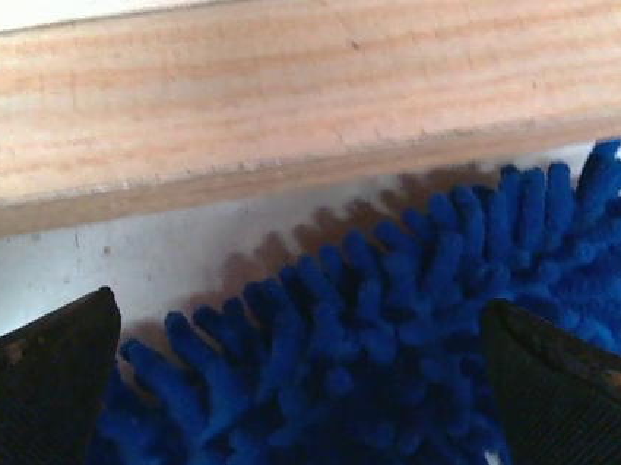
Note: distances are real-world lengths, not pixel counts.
distance from point (x=475, y=10) to point (x=574, y=106)	2.3 cm
viewer distance to point (x=424, y=40)	9.6 cm
point (x=2, y=353) vs point (x=430, y=407) closest	Point (x=2, y=353)
point (x=21, y=22) distance from viewpoint	8.7 cm
viewer distance to point (x=38, y=152)	8.4 cm
point (x=2, y=353) distance from point (x=424, y=40)	8.9 cm
point (x=574, y=106) z distance from camera	9.7 cm
camera-to-point (x=475, y=10) distance	9.9 cm
